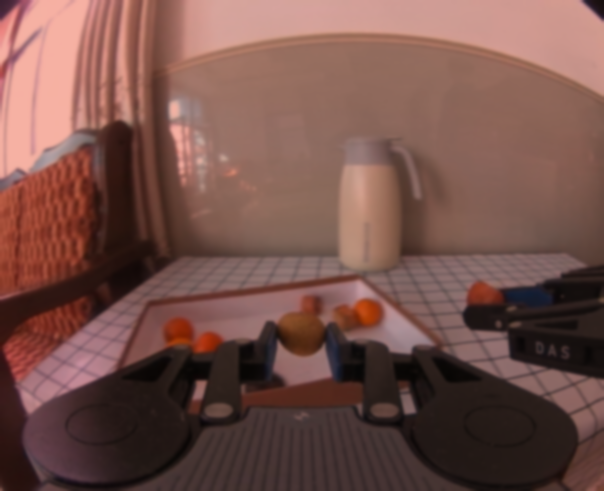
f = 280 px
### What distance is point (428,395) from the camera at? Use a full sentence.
Point (428,395) appears at a camera distance of 0.070 m.

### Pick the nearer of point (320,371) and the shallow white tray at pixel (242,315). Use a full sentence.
Of point (320,371) and the shallow white tray at pixel (242,315), the shallower in depth is point (320,371).

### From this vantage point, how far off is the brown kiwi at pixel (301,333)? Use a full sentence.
As far as I can tell, the brown kiwi at pixel (301,333) is 0.139 m from the camera.

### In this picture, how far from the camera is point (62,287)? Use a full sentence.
Seen from the camera, point (62,287) lies at a depth of 0.375 m.

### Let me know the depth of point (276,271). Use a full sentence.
Point (276,271) appears at a camera distance of 0.595 m.

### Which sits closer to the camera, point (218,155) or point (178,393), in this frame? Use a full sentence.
Out of point (218,155) and point (178,393), closest to the camera is point (178,393).

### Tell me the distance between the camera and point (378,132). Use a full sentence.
Point (378,132) appears at a camera distance of 0.602 m.

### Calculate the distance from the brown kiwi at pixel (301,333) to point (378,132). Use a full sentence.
The actual distance between the brown kiwi at pixel (301,333) and point (378,132) is close to 0.603 m.

